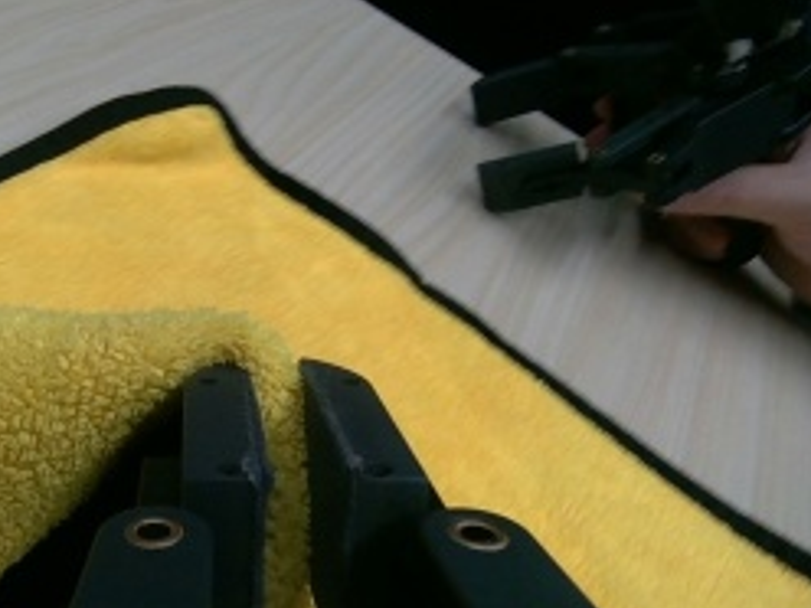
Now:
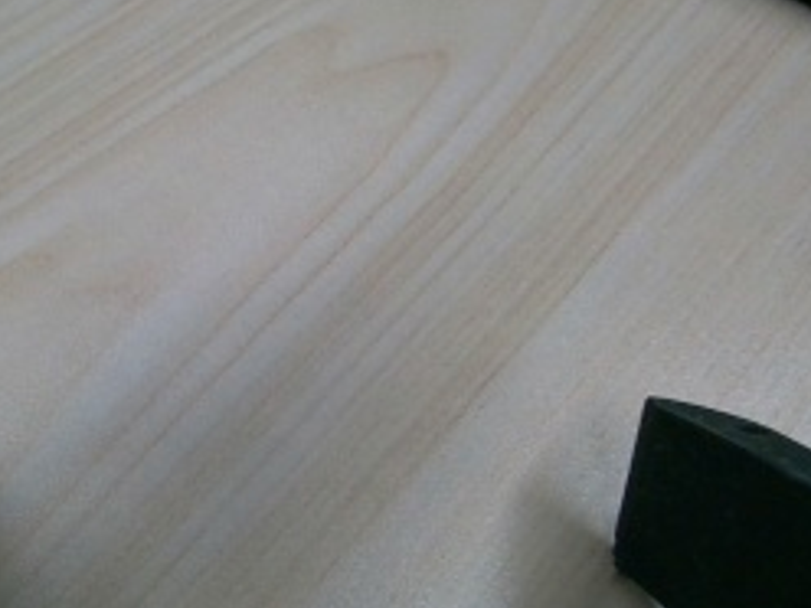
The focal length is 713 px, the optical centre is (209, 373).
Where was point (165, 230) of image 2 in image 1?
out of view
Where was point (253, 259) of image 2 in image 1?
out of view
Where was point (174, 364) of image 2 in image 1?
out of view
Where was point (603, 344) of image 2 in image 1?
out of view
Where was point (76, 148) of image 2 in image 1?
out of view
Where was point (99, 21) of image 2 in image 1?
out of view
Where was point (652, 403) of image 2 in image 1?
on the gripper
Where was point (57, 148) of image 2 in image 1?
out of view
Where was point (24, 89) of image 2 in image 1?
out of view
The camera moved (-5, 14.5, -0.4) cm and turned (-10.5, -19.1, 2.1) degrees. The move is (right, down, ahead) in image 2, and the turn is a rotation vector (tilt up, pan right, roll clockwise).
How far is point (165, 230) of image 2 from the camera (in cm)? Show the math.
Match in image 1: out of view, so can't triangulate
Depth by eye ≈ 12.3 cm
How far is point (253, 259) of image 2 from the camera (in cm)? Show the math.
Match in image 1: out of view, so can't triangulate
Depth by eye ≈ 12.0 cm
